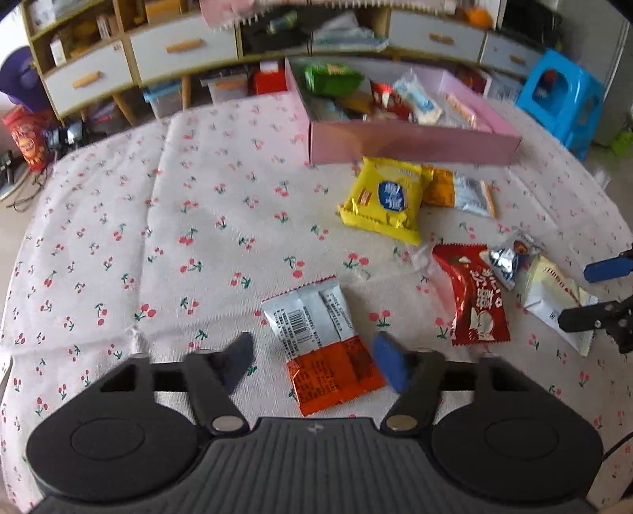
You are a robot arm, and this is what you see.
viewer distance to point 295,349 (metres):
0.16
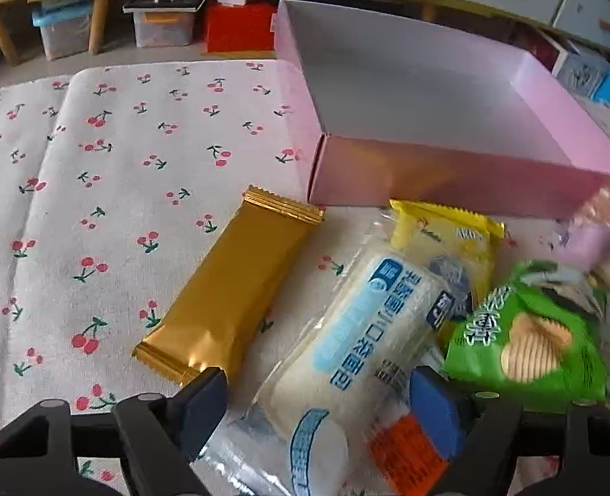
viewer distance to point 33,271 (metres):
0.18
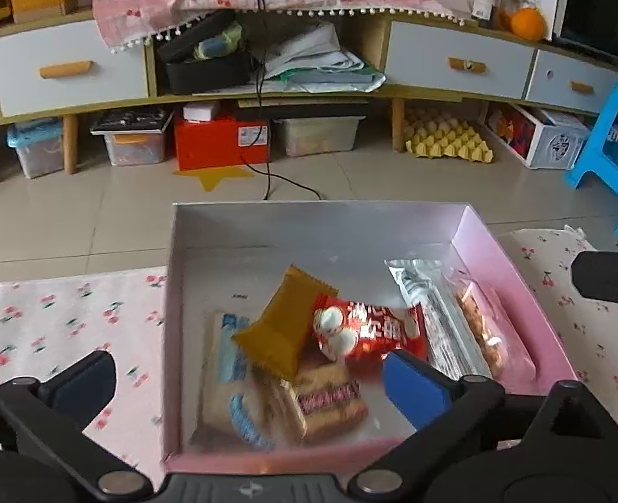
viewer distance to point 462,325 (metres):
0.28
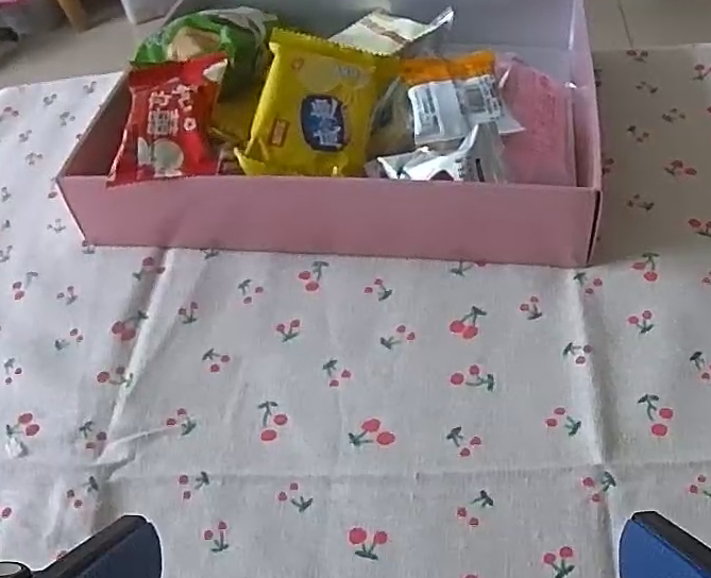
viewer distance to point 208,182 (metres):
0.34
